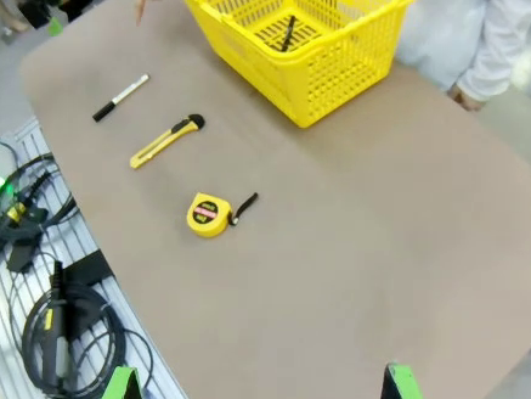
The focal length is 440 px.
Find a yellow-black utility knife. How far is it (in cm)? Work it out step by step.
Pixel: (168, 140)
Opposite edges: (130, 163), (202, 117)
Apparent size = √((202 − 130)² + (163 − 117)²) = 85 px
Actual size ≈ 14.3 cm
Distance = focal length × actual size / apparent size = 440 × 14.3 / 85 = 74.0 cm
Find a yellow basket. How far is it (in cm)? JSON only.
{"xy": [356, 29], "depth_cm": 51.0}
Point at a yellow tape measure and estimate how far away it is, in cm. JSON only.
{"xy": [209, 213], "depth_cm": 62.4}
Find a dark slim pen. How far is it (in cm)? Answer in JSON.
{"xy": [289, 29], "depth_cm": 77.6}
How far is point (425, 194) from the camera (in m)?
0.595
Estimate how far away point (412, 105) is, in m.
0.663
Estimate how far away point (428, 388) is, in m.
0.488
